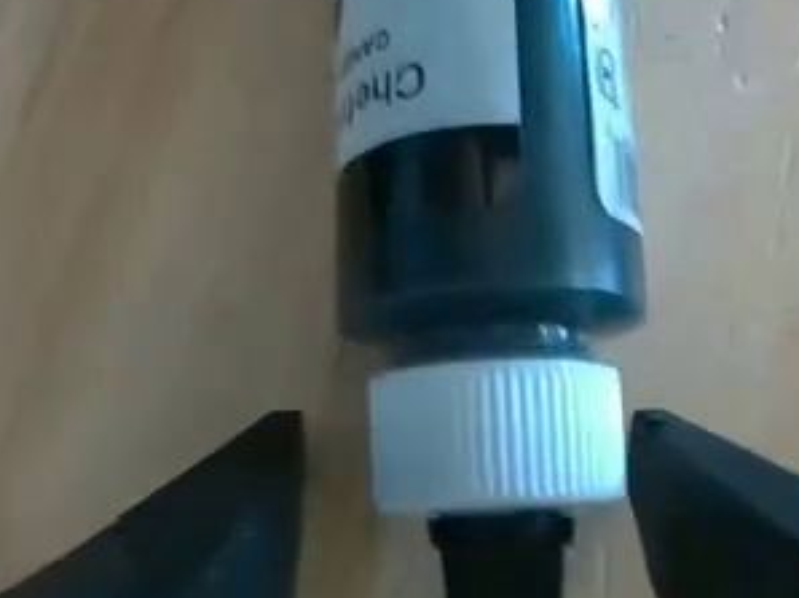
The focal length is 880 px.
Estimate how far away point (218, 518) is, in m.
0.076
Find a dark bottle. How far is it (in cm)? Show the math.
Location: (489, 221)
Endpoints: (339, 296), (642, 291)
Apparent size = √((642 - 339)² + (296 - 291)²) = 303 px
Actual size ≈ 3.1 cm
Depth = focal length · actual size / apparent size = 880 · 3.1 / 303 = 9.0 cm
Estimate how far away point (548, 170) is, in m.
0.087
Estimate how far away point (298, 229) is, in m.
0.118
